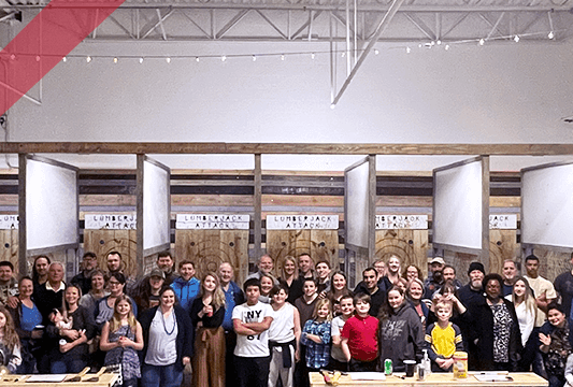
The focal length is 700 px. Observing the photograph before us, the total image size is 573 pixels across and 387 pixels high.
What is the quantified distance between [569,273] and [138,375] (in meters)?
4.63

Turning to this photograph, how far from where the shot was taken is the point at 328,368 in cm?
632

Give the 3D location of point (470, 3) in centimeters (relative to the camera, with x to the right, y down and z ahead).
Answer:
(262, -270, 1007)

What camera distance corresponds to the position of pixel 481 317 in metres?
6.44

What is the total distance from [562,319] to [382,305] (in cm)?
166

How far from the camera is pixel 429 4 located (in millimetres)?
10080

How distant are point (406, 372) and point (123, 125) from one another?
6.87 meters

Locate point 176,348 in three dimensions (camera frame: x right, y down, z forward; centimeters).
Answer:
(-101, 143, 635)

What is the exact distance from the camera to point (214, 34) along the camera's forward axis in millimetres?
10500

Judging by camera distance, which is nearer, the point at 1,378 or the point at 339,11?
the point at 1,378

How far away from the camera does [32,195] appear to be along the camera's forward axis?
294 inches

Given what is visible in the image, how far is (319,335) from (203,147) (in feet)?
7.74

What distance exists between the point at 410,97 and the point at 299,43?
73.7 inches

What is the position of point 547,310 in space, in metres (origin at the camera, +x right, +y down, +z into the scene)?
(2.53, 1.13, 6.72)

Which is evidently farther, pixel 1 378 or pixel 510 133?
pixel 510 133

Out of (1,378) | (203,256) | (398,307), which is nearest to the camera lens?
(1,378)

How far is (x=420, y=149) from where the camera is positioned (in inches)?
294

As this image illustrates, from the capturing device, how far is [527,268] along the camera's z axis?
760cm

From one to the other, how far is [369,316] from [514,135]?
567 centimetres

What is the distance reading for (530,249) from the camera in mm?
9391

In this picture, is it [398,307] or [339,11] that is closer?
[398,307]

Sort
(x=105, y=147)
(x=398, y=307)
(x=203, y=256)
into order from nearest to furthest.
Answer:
(x=398, y=307)
(x=105, y=147)
(x=203, y=256)

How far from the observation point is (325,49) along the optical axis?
35.0ft
